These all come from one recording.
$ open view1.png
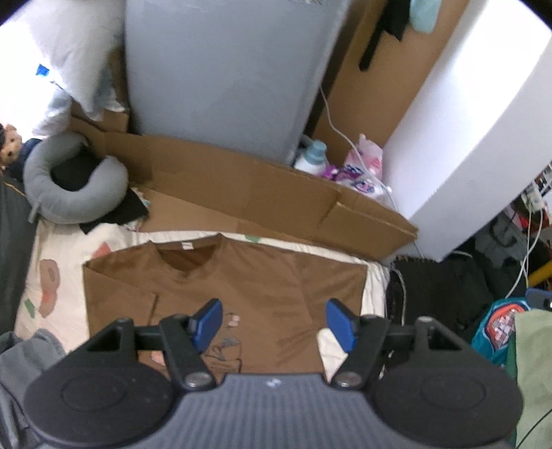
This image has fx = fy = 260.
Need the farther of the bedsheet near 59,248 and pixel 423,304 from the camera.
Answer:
Pixel 423,304
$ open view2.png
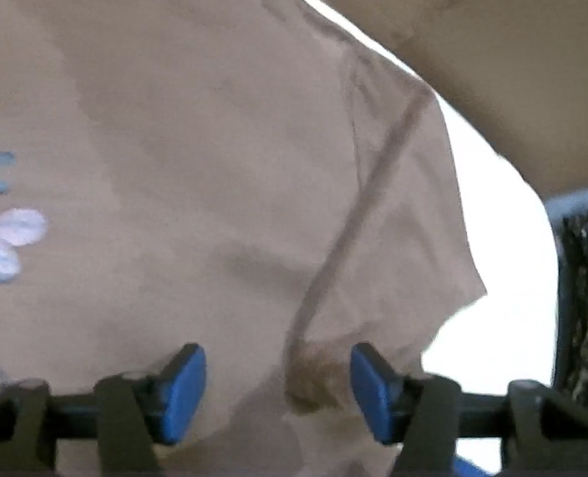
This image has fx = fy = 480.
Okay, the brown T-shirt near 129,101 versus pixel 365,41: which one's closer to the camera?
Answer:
The brown T-shirt near 129,101
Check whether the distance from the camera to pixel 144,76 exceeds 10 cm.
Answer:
Yep
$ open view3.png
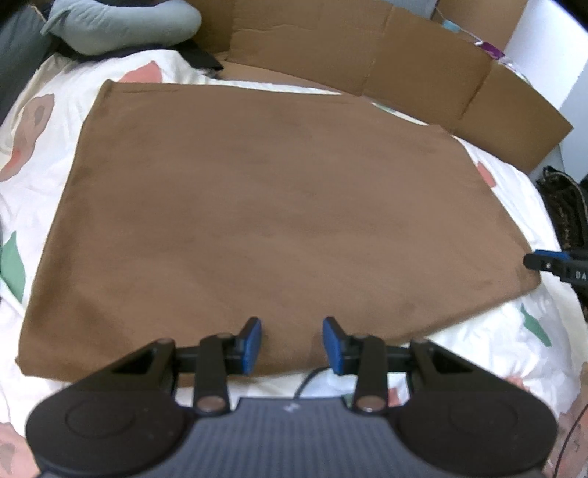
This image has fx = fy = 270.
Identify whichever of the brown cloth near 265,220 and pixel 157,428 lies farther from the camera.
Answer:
The brown cloth near 265,220
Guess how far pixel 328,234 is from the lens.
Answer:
22.8 cm
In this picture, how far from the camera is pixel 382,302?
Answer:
20.4 cm
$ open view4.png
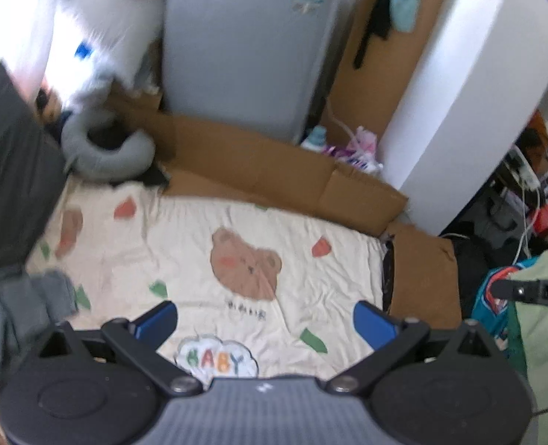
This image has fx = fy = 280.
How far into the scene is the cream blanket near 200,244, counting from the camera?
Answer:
69.9 cm
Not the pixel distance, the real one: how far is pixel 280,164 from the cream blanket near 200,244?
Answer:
31.9 cm
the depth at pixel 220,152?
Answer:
80.6 cm
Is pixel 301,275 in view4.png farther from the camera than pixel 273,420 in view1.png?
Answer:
Yep
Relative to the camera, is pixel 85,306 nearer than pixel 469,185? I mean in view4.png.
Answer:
Yep
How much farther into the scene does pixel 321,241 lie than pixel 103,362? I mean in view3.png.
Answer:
10.0 cm
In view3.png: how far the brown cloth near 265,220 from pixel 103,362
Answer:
16.2 cm
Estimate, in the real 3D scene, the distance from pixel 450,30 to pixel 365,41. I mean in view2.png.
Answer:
6.9 cm
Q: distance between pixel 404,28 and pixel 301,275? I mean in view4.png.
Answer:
80.8 cm
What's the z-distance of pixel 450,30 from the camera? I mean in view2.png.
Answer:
32.3 cm
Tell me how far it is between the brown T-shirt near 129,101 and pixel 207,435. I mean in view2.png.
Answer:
13.7 cm
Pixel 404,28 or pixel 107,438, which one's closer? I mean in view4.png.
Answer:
Pixel 107,438
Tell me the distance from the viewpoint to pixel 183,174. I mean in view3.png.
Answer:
22.2 cm
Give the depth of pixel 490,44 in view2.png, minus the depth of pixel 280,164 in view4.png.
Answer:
-45.7 cm
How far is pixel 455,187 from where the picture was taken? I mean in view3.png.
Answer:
31.6 cm
